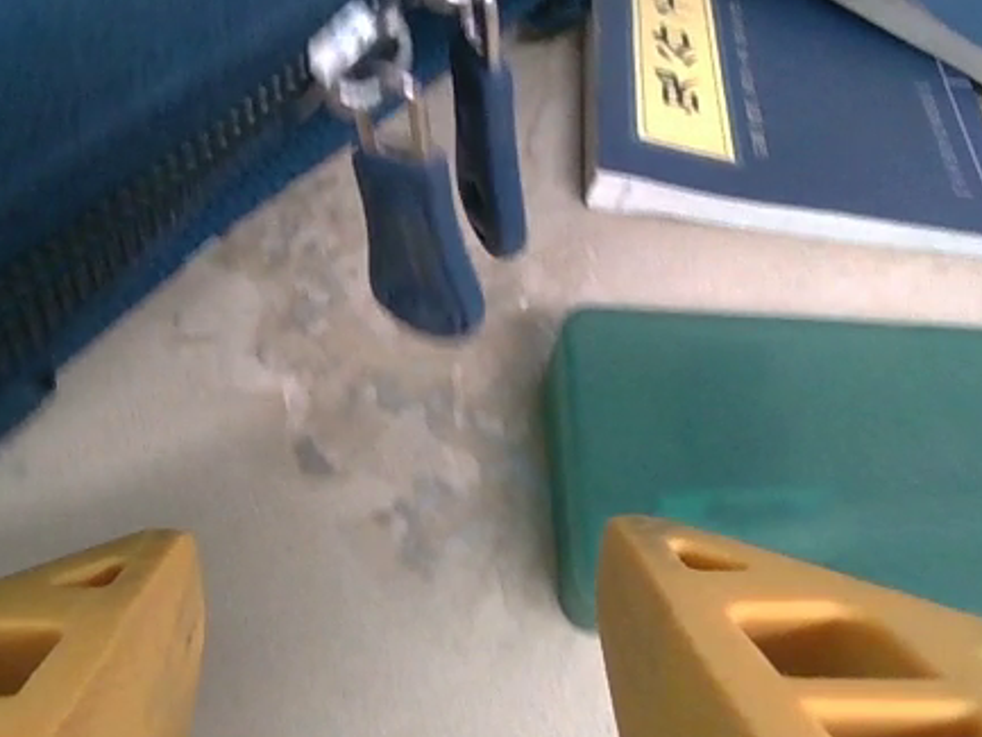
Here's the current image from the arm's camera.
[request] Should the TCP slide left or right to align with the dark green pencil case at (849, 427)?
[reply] In the photo, the dark green pencil case at (849, 427) is found to the right of the gripper.
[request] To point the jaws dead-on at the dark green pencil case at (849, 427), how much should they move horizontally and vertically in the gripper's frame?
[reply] The in-plane displacement from the gripper axis to the dark green pencil case at (849, 427) amounts to 0.101 m to the right and 0.051 m down.
